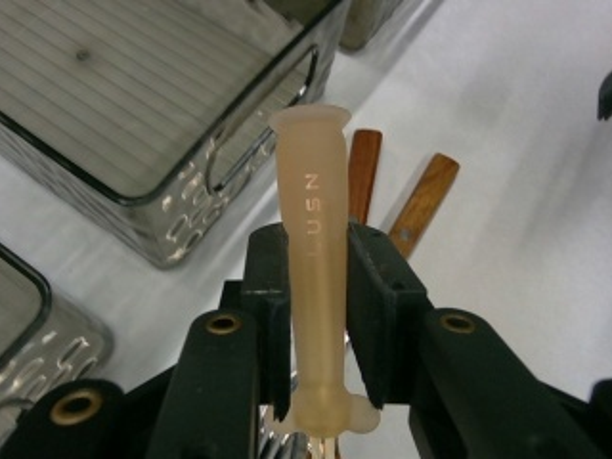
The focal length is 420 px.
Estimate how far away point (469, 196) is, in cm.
23.8
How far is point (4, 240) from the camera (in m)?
0.200
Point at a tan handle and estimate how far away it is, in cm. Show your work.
Position in the image: (417, 213)
Edges: (409, 197), (435, 212)
Size in pixels = sqrt((435 - 409)^2 + (212 - 197)^2) = 30 px
Physical size ≈ 1.6 cm
Depth = focal length * physical size / size in pixels = 420 * 1.6 / 30 = 22.4 cm
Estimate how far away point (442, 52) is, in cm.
28.2
